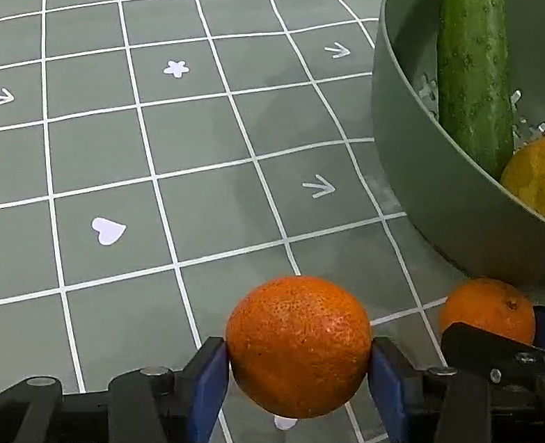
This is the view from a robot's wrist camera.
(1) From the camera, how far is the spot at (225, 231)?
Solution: Its depth is about 9.0 inches.
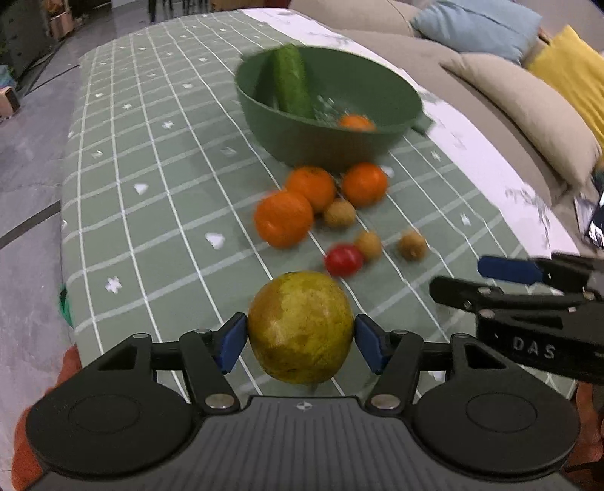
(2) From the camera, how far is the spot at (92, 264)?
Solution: Its depth is about 7.7 inches.
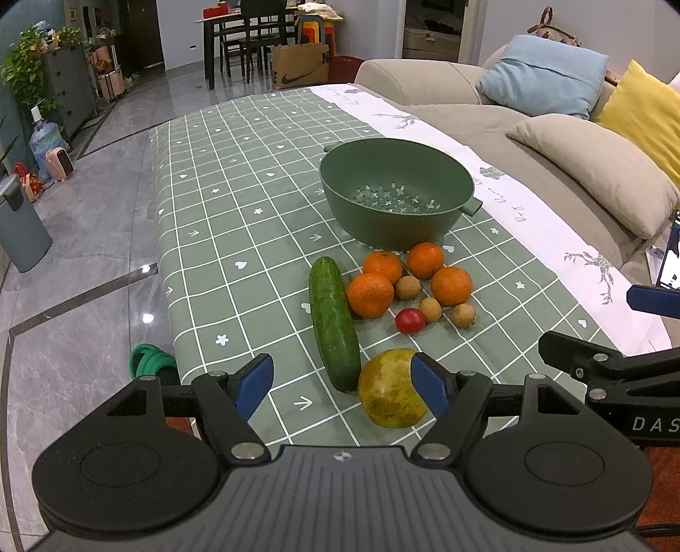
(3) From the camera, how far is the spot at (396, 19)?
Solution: Its depth is about 70.9 inches.
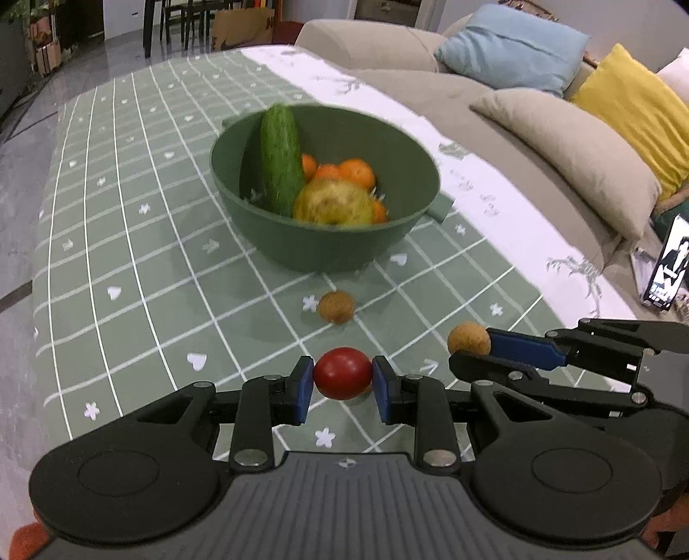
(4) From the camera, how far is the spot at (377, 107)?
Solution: Its depth is about 20.0 inches.
